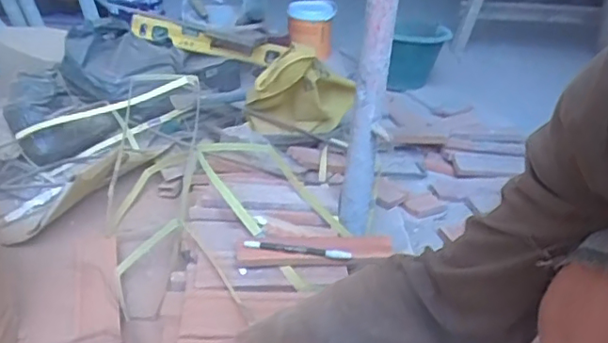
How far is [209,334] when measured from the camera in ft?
2.37

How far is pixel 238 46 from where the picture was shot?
151.5 centimetres

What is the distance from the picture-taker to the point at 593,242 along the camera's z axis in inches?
11.50

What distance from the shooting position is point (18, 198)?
3.429 feet

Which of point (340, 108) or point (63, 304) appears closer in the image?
point (63, 304)

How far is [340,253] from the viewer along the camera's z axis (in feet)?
2.63

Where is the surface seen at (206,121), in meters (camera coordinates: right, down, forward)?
(-0.214, -0.110, 1.263)

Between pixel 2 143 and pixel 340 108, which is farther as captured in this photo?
pixel 340 108

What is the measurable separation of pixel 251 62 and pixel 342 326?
1.24 metres

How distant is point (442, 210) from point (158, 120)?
61.0 centimetres

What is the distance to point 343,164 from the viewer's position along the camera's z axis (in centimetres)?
119.3

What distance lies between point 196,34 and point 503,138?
2.720ft

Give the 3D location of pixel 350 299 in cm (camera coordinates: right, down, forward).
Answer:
(3.6, 9.9, 44.9)

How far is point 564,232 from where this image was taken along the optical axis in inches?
12.14

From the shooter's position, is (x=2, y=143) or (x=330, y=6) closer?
(x=2, y=143)

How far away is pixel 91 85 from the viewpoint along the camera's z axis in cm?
117.1

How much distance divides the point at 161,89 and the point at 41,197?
11.69 inches

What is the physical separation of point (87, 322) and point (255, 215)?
28.9cm

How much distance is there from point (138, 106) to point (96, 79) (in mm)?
126

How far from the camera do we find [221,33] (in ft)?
5.14

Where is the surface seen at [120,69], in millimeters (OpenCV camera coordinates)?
(-380, -211, 1189)

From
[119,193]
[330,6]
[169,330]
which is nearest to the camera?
[169,330]

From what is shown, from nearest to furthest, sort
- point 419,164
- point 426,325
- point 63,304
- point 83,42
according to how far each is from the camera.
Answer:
point 426,325, point 63,304, point 83,42, point 419,164
